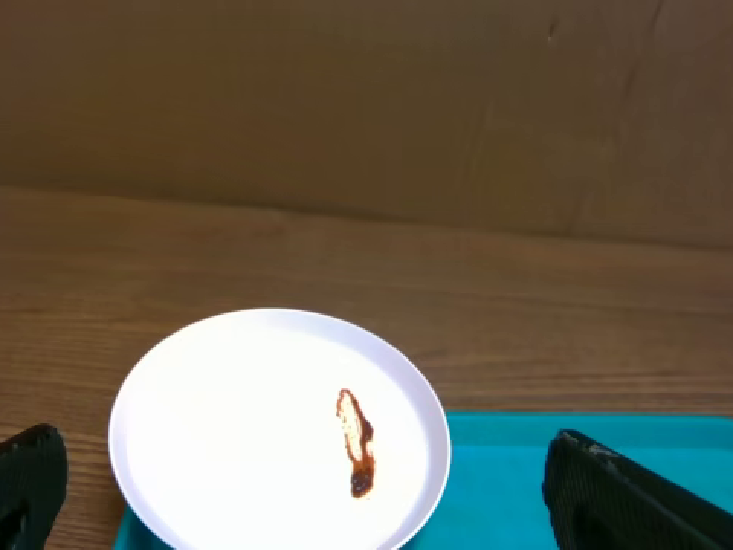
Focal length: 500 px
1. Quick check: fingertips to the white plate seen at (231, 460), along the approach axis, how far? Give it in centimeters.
13.8 centimeters
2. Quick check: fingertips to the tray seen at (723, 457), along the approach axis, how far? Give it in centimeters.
16.6 centimeters
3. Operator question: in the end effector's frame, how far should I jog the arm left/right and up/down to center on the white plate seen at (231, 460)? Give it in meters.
left by 0.043 meters / down by 0.148 meters
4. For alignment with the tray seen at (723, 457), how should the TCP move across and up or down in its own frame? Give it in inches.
right by 10.7 inches / down by 6.9 inches
